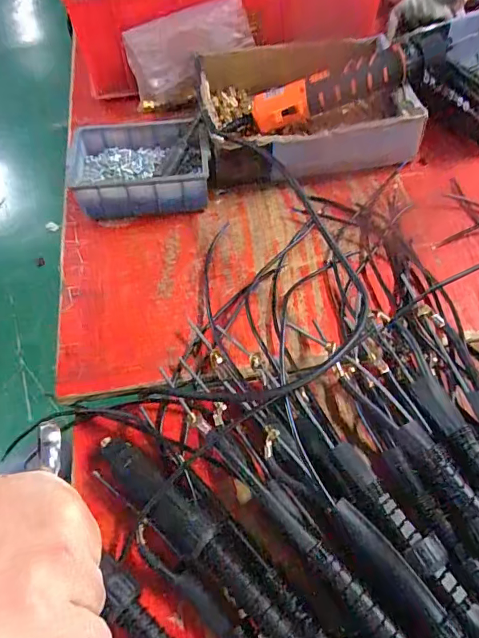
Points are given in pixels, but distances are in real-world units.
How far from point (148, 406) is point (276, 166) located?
29.3 cm

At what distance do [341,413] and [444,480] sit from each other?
10.3 cm

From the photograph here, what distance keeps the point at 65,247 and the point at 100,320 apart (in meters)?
0.102

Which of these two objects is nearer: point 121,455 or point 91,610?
point 91,610

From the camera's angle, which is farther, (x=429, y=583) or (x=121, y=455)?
(x=121, y=455)

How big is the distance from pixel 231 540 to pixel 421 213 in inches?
15.17

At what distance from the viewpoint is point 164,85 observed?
0.593 m

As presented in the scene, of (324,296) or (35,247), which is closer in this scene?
(324,296)

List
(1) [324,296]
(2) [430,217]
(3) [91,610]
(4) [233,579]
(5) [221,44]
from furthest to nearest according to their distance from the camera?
(5) [221,44]
(2) [430,217]
(1) [324,296]
(4) [233,579]
(3) [91,610]

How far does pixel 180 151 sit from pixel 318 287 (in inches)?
8.31

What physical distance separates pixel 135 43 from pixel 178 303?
12.82 inches

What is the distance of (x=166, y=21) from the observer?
1.830 feet

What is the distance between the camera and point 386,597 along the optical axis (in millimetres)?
273

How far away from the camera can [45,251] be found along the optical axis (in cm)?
152.7

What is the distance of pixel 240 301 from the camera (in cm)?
44.2

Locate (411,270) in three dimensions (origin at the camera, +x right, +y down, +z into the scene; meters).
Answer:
(0.172, -0.048, 0.458)

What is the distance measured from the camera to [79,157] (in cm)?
51.7

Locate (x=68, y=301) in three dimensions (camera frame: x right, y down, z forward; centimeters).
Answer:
(-16.9, -1.8, 45.9)

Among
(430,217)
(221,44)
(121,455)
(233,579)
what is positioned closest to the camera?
(233,579)

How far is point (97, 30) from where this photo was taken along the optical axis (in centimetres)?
72.1

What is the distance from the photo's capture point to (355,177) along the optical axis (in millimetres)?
533

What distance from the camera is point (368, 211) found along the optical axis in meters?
0.497

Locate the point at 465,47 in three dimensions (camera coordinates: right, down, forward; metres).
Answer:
(0.315, -0.379, 0.647)
